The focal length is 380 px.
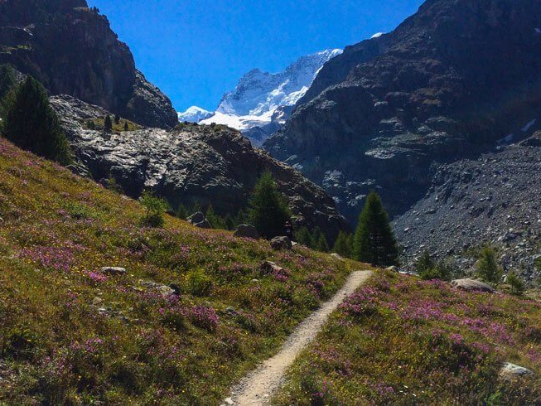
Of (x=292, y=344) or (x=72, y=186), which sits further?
(x=72, y=186)

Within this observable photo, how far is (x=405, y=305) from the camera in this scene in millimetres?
20739

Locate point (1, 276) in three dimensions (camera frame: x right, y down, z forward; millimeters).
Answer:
(-7562, 2071, 11242)

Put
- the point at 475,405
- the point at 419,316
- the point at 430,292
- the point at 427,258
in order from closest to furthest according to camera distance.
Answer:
the point at 475,405 → the point at 419,316 → the point at 430,292 → the point at 427,258

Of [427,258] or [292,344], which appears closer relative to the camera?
[292,344]

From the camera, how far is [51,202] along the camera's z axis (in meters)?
24.4

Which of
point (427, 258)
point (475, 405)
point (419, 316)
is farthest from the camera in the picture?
point (427, 258)

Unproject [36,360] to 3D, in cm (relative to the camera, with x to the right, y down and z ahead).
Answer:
(-529, 358, 899)

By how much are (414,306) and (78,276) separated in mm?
16569

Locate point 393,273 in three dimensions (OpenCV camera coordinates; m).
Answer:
(10.41, 5.98, 31.45)

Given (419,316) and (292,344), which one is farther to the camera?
(419,316)

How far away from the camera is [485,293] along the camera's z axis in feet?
86.2

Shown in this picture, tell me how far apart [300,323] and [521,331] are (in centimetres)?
1147

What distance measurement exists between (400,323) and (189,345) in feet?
32.2

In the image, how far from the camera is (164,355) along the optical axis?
11.0 m

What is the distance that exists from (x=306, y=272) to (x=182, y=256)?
26.2ft

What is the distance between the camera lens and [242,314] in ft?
52.7

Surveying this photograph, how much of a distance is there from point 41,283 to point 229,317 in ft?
22.1

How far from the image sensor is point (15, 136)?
4438cm

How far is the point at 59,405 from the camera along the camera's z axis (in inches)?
320

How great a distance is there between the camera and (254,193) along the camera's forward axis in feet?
174

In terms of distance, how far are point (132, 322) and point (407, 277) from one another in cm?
2568

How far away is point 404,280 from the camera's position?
1133 inches
